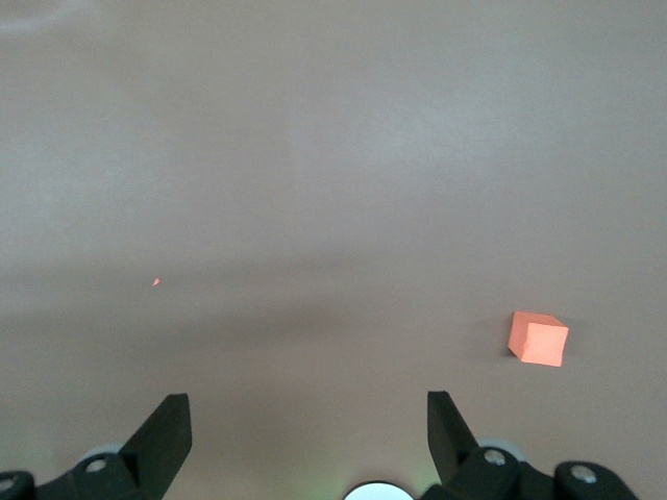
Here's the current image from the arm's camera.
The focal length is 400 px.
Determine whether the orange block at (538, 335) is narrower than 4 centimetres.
Nope.
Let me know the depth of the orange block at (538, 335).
Around 23.6 inches.
